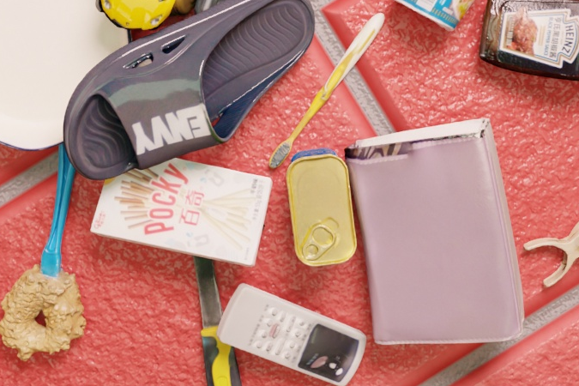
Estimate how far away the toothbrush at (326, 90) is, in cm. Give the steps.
Edge pixels: (383, 13), (269, 166)
Real size parallel to the image plane ≈ 19.1 cm
Size in pixels = √((383 − 269)² + (166 − 13)²) = 191 px
Focal length ≈ 790 px
Depth = focal length × real size ÷ size in pixels = 790 × 19.1 ÷ 191 = 79.0 cm
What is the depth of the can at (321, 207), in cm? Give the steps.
Edge pixels: (313, 149), (328, 265)
Real size parallel to the image plane ≈ 11.3 cm
Size in pixels = √((328 − 313)² + (265 − 149)²) = 117 px
Depth = focal length × real size ÷ size in pixels = 790 × 11.3 ÷ 117 = 76.3 cm
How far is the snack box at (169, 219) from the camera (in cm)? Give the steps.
Edge pixels: (101, 191), (263, 224)
Real size parallel to the image plane ≈ 15.8 cm
Size in pixels = √((263 − 101)² + (224 − 191)²) = 165 px
Depth = focal length × real size ÷ size in pixels = 790 × 15.8 ÷ 165 = 75.6 cm
